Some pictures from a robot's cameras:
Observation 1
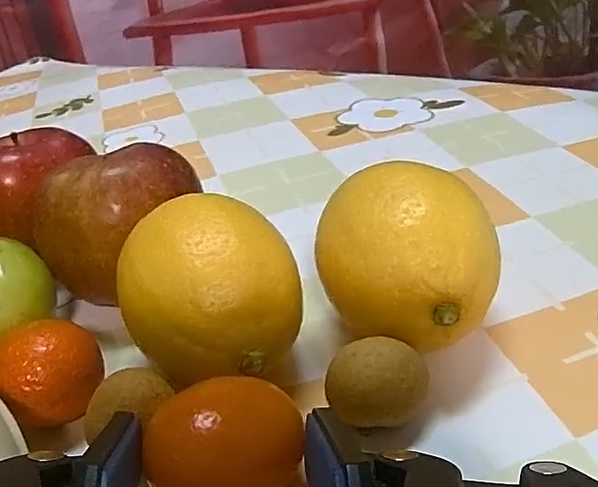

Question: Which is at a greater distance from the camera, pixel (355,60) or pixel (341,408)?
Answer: Pixel (355,60), I'd say.

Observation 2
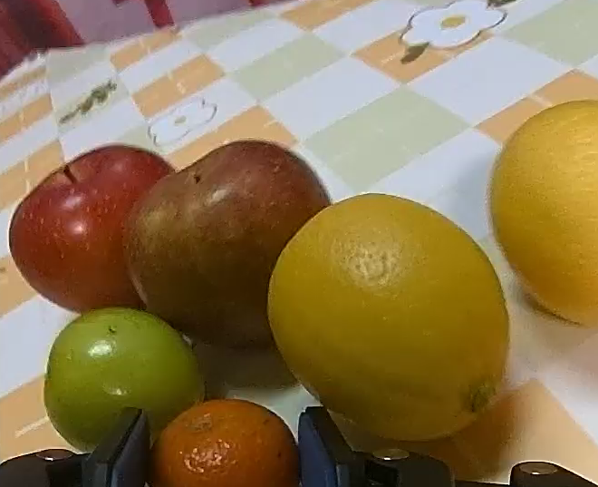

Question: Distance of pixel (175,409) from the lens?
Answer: Looks like 18.4 cm.

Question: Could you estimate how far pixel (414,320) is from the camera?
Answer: It's roughly 14.4 cm from the lens.

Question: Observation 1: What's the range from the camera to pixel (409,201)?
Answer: About 19.1 cm from the camera.

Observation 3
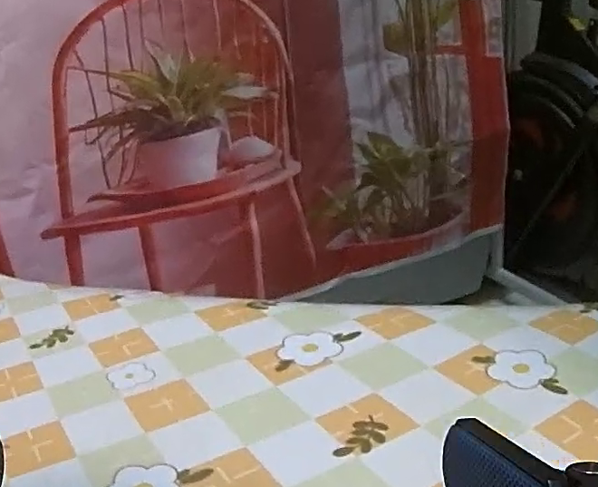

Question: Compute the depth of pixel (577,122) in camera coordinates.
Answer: Pixel (577,122) sits about 130.7 cm away.

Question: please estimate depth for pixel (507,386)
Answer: Approximately 50.1 cm.

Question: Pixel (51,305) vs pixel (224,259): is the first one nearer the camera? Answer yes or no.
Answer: Yes

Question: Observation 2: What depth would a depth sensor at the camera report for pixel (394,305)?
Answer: About 14.5 cm from the camera.

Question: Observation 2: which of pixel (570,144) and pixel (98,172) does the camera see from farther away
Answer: Pixel (98,172) is more distant.

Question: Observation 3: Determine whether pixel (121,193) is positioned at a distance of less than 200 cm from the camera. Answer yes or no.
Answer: Yes

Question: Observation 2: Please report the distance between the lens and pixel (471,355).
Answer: It's about 14.5 cm away.

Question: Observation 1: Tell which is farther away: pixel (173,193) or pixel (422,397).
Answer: Pixel (173,193) is the more distant one.

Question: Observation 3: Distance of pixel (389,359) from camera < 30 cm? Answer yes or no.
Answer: No

